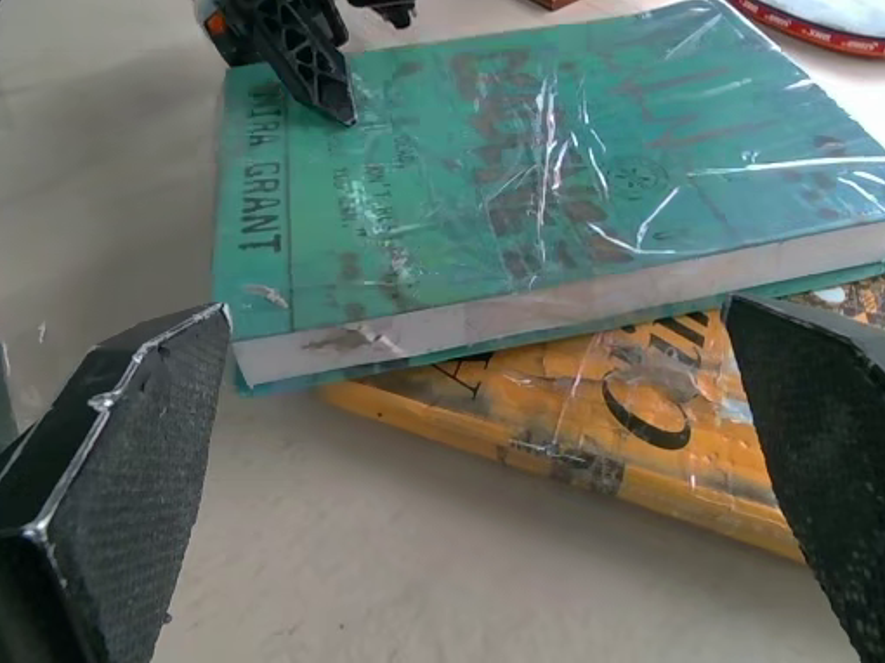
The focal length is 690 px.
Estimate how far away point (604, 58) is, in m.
0.303
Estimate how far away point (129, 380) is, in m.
0.070
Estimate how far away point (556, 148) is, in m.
0.261
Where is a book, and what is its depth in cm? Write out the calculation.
Location: (556, 181)
Edge pixels: (218, 235), (861, 128)
Span in the image = √((861 - 218)² + (235 - 128)²) = 652 px
Real span ≈ 23.8 cm
Distance from the camera = focal length × real span / span in the image = 690 × 23.8 / 652 = 25.2 cm
